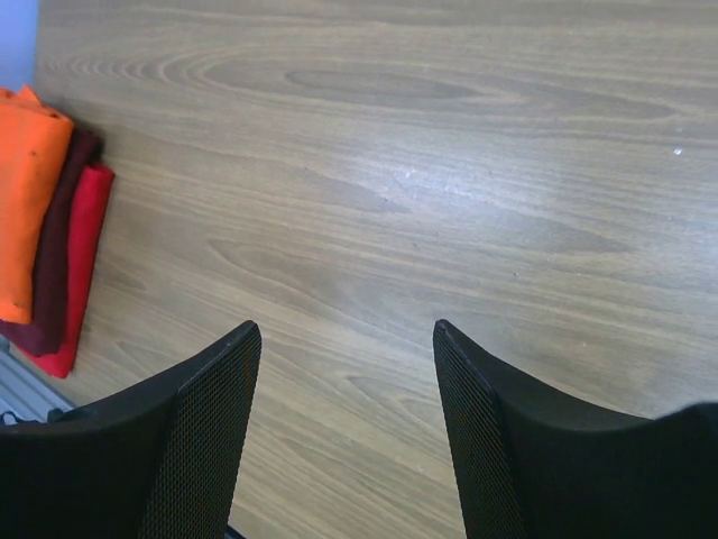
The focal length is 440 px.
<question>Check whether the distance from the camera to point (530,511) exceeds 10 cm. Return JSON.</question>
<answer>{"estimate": false}</answer>
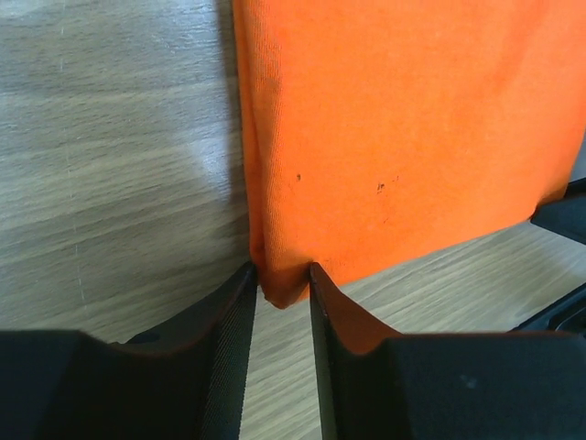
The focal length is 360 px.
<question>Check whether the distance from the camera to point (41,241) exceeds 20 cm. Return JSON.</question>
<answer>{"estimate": false}</answer>
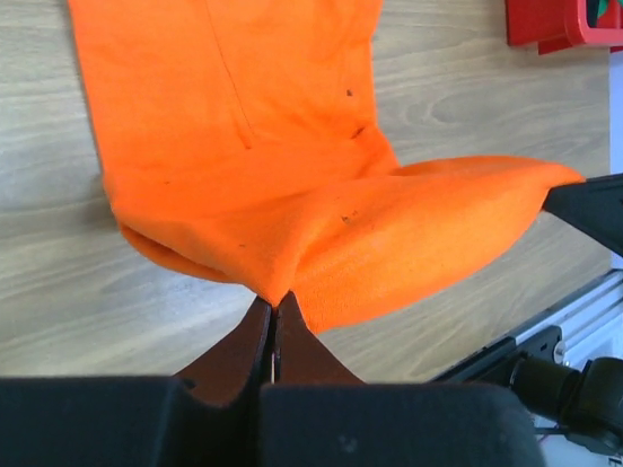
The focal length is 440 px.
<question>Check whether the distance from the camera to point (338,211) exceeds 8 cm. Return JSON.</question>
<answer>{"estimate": true}</answer>
